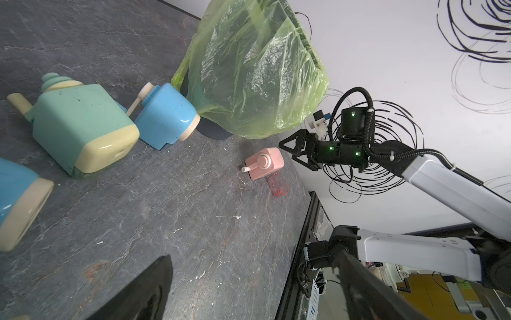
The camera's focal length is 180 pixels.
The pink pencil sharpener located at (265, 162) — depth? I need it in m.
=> 0.419m
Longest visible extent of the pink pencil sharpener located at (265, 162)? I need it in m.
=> 0.098m
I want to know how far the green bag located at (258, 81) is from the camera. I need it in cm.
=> 23.5cm
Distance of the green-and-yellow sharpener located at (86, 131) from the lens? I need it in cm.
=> 16.0cm
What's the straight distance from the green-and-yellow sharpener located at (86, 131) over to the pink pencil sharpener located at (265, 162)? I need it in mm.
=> 315mm
